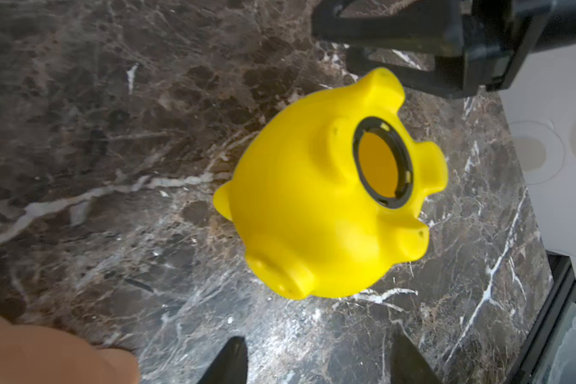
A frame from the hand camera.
Prompt: Not the length, the width: how wide is the yellow rounded plastic piggy bank @ (334, 180)?
Response: 0.108 m

